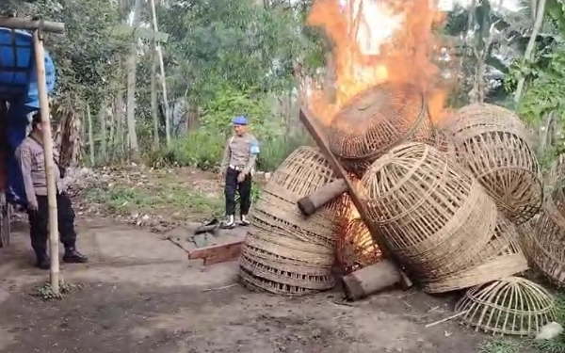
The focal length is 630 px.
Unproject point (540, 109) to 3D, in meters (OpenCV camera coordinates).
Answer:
(2.34, -0.61, 5.74)

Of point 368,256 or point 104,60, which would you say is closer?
point 368,256

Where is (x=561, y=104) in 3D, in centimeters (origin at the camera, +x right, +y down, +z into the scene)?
(257, -66, 582)

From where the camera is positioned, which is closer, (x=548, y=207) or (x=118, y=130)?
(x=548, y=207)

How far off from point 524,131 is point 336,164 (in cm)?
202

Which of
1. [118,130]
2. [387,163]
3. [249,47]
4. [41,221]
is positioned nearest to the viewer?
[387,163]

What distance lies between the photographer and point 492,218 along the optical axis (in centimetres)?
576

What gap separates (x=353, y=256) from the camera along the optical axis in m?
6.64

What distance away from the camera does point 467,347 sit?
5.04 metres

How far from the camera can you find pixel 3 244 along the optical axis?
8055 mm

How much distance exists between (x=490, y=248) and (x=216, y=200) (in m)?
6.90

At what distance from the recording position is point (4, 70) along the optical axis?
280 inches

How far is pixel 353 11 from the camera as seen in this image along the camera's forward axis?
8195 mm

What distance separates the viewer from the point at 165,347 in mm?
4980

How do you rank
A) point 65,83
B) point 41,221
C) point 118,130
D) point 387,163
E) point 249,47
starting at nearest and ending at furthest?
point 387,163 → point 41,221 → point 65,83 → point 249,47 → point 118,130

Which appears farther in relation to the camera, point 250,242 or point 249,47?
point 249,47

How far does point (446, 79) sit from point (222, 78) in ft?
19.1

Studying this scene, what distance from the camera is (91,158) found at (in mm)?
16906

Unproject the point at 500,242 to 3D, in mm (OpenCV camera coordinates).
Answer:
(1982, 599, 5742)

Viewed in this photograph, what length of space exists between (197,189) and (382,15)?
6.18 meters

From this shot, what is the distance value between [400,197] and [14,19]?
3.96 meters

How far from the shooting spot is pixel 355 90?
294 inches

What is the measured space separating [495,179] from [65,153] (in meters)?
7.97
